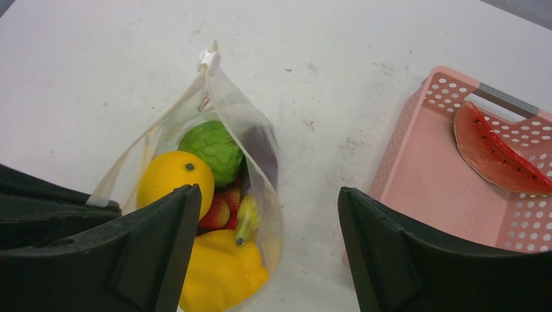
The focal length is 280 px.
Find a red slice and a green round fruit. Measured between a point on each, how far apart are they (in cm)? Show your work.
Red slice: pixel (489, 156), depth ≈ 38.8 cm
Green round fruit: pixel (207, 141), depth ≈ 27.9 cm
Gap across the image ≈ 36.5 cm
Depth gap = 38.8 - 27.9 = 10.9 cm
Total distance = √(gap across the image² + depth gap²) = √(36.5² + 10.9²) = 38.1 cm
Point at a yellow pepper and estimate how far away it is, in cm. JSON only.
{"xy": [226, 274], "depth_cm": 21.6}
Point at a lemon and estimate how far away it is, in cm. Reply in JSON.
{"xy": [177, 169], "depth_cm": 22.6}
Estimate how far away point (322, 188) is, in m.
0.405
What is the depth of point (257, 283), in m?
0.219
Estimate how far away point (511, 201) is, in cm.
40.3
